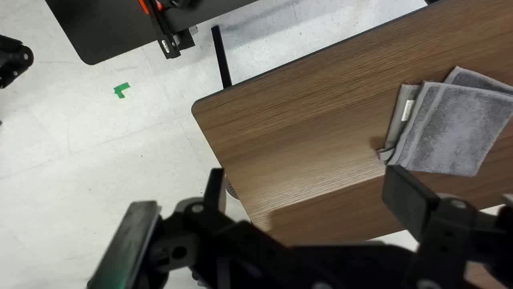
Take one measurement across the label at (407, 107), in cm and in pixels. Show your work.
Actual span ≈ 4.1 cm
Edges: (403, 121), (411, 100)
Apparent span = √((411 − 403)² + (121 − 100)²) = 22 px
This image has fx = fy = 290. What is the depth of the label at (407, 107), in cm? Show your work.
Distance = focal length × actual span / apparent span = 290 × 4.1 / 22 = 54.0 cm
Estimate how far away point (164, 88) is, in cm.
132.4
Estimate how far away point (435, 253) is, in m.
0.08
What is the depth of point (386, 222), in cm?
68.2
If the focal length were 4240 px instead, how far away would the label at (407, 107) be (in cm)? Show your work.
Distance = focal length × actual span / apparent span = 4240 × 4.1 / 22 = 790.2 cm
